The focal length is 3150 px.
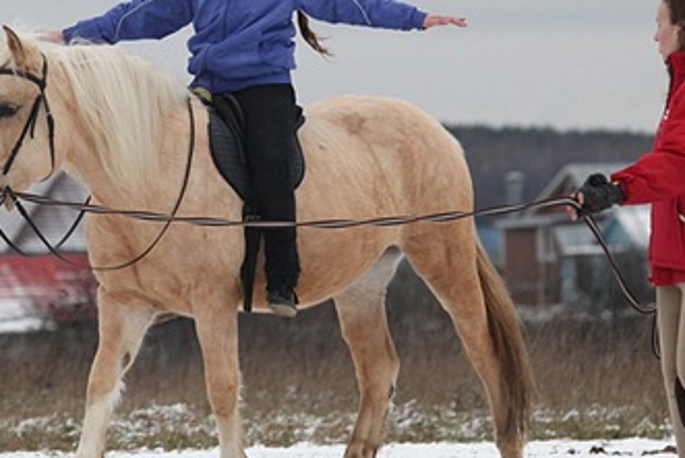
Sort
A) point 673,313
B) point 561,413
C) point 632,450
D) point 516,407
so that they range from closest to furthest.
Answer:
point 673,313
point 516,407
point 632,450
point 561,413

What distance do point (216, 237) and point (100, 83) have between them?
943 mm

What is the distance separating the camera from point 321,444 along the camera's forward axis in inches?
902

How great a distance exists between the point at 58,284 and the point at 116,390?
47.7m

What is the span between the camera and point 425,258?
17.7 metres

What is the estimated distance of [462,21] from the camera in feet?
53.0

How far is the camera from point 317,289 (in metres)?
16.6

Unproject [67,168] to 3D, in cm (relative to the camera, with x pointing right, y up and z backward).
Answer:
(-138, 30, -1575)

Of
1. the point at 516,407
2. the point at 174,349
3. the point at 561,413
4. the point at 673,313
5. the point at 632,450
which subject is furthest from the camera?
the point at 174,349

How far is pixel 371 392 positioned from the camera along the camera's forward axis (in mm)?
17773

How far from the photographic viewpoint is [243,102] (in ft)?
52.5

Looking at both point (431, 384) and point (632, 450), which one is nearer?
point (632, 450)

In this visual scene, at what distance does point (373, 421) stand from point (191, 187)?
8.06 feet

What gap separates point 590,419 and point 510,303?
7.55 meters

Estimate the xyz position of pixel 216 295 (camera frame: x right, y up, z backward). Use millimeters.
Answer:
(-621, -326, -15494)

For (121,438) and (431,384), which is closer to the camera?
(121,438)

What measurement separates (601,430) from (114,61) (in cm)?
897

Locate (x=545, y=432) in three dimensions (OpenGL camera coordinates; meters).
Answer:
(1.54, -1.54, -23.91)

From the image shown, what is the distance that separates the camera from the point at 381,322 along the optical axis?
1809cm

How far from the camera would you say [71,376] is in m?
32.1

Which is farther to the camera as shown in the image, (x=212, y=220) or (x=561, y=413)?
(x=561, y=413)

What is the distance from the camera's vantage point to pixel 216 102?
53.1ft

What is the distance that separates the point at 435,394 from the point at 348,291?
11.2m
